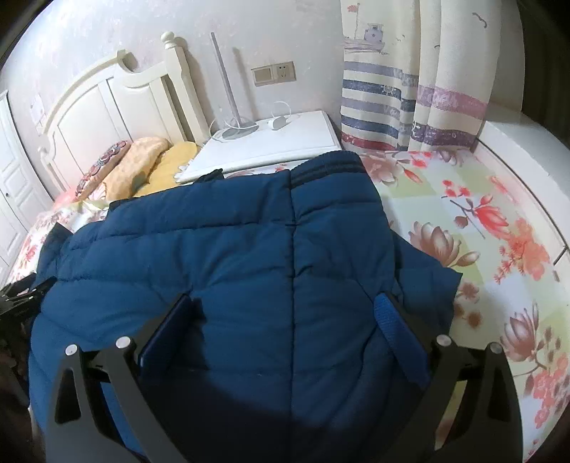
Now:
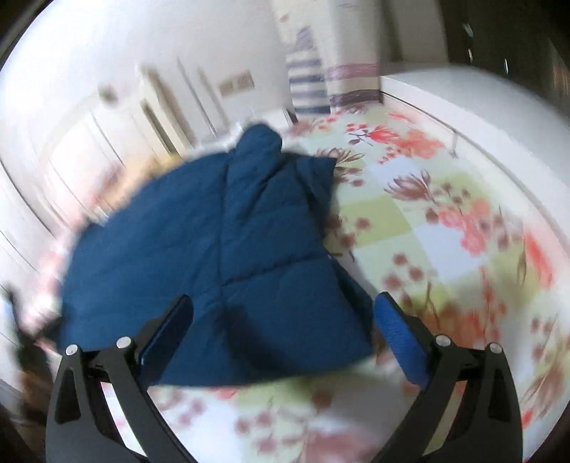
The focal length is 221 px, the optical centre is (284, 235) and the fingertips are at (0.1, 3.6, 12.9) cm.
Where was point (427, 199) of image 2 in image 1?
[532, 357]
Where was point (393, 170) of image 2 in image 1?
[509, 300]
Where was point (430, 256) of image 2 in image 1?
out of view
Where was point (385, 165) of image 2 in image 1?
[502, 287]
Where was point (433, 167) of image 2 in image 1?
[541, 298]
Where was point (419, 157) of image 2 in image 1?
[530, 276]
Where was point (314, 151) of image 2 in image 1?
[409, 222]
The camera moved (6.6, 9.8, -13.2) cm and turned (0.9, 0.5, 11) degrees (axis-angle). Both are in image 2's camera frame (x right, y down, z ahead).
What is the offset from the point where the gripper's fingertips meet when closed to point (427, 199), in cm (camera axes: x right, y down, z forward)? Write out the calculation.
In image 1: (532, 357)
Lens distortion: too large to triangulate
Depth ≈ 19.3 cm
Right of the camera ≈ 14.9 cm
Down from the camera ≈ -3.7 cm
From the fingertips = (right, down, depth) - fingertips = (14.9, -3.7, 19.3) - (0.1, 3.6, 12.9) = (14.8, -7.3, 6.4) cm
Between the fingers? no
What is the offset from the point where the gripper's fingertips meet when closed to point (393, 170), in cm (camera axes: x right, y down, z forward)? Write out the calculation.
In image 1: (509, 300)
Lens distortion: too large to triangulate
Depth ≈ 23.8 cm
Right of the camera ≈ 13.2 cm
Down from the camera ≈ -7.9 cm
From the fingertips = (right, down, depth) - fingertips = (13.2, -7.9, 23.8) - (0.1, 3.6, 12.9) = (13.1, -11.5, 10.9) cm
Between the fingers? no
